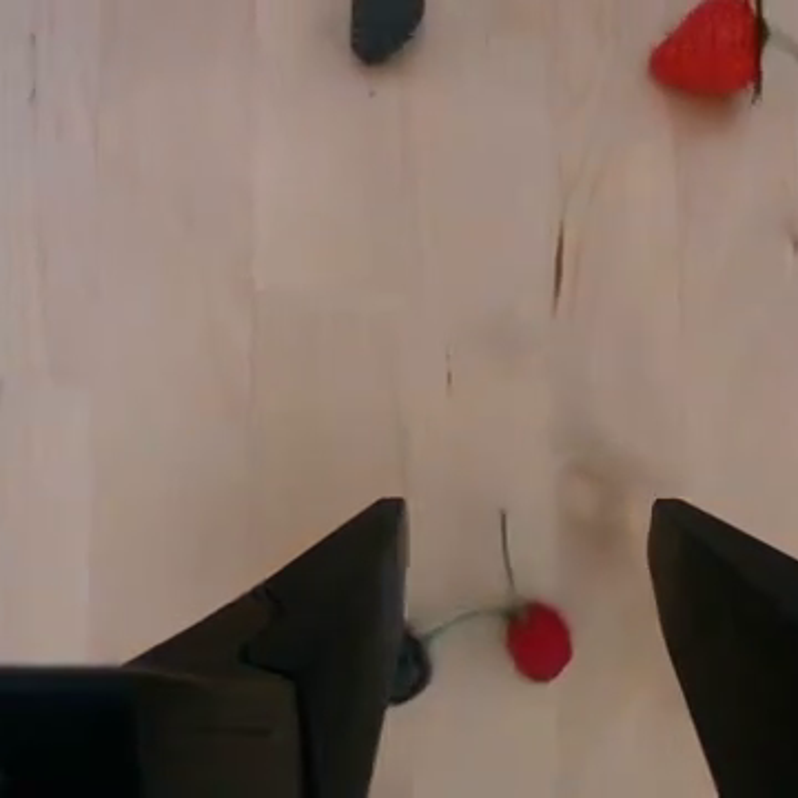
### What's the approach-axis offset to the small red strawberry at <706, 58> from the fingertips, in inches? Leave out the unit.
6.4

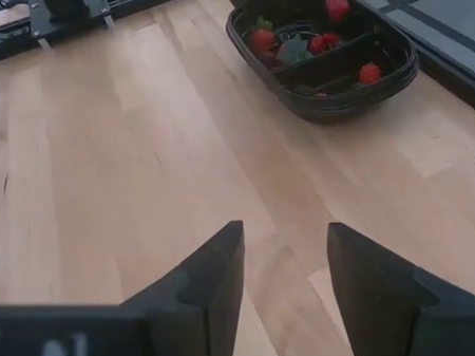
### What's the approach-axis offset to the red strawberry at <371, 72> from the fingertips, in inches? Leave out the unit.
11.8

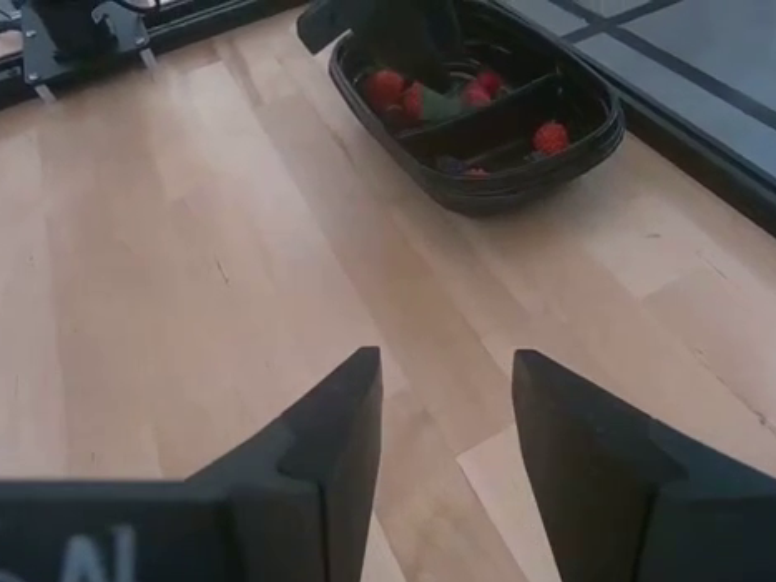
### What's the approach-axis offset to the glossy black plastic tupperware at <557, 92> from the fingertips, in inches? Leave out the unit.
13.1

